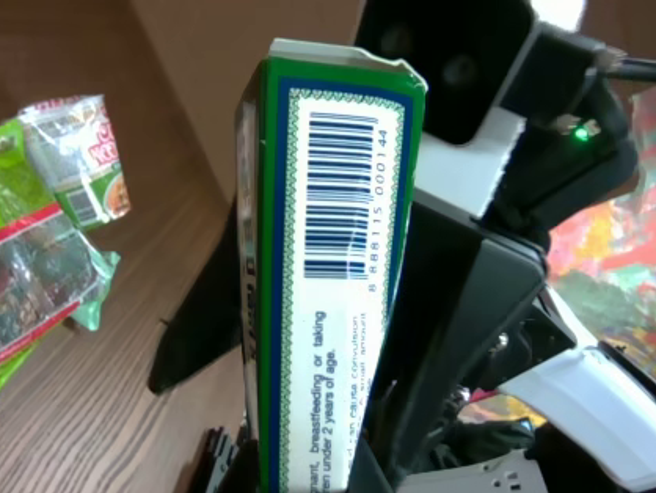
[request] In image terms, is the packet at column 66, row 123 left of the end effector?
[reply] Yes.
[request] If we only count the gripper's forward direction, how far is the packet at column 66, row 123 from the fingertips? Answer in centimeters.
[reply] 36.3
